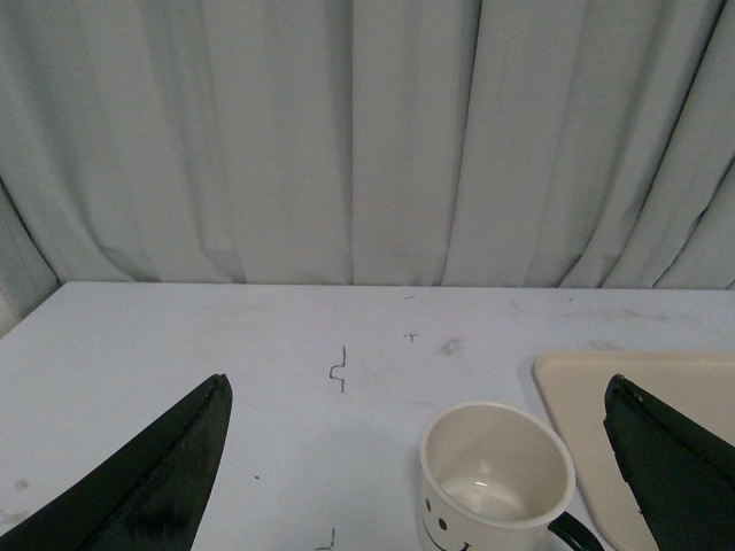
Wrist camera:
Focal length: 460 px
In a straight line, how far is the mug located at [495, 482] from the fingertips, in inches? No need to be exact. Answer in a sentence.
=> From the end effector fingertips to the mug located at [495, 482] it is 12 in.
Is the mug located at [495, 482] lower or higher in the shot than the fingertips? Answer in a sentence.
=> The mug located at [495, 482] is lower in the shot.
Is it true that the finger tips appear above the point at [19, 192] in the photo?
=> No.
